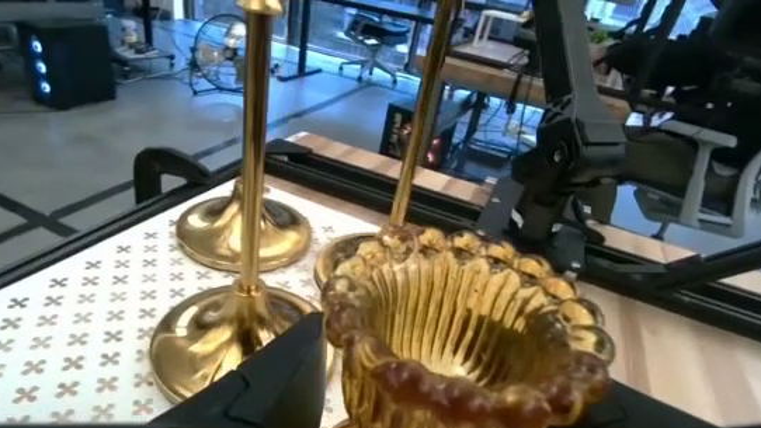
Would panning the wrist camera slightly left bring the small brass holder located at (209, 223) nearer the image centre? Answer: yes
If I poke the small brass holder located at (209, 223) on its left side, will it slide toward the centre of the photo? Answer: yes
